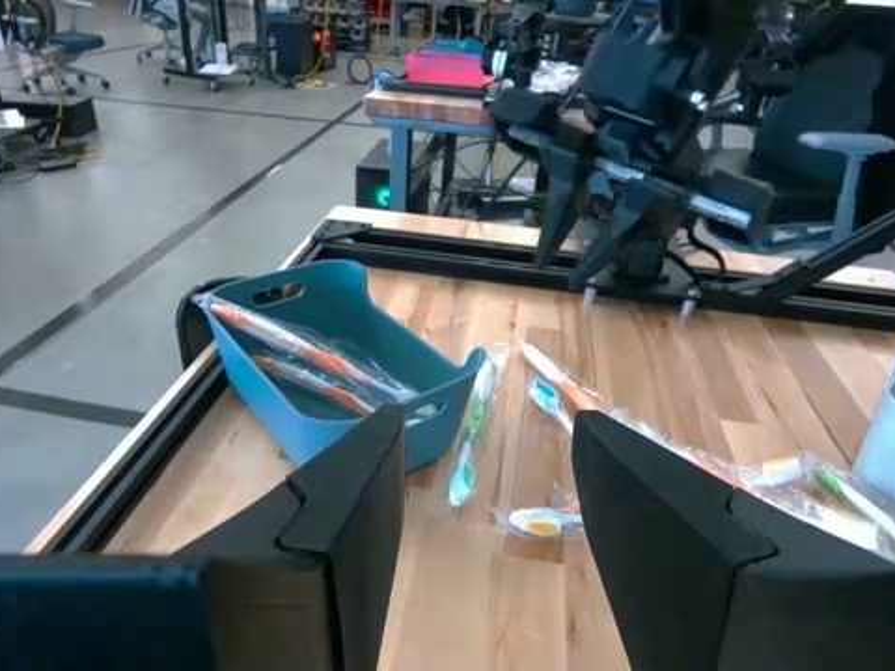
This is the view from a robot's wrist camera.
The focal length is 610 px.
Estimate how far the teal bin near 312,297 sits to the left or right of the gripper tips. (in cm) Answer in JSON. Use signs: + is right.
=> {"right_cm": -12.1}
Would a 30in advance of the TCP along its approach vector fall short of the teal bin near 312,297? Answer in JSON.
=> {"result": false}
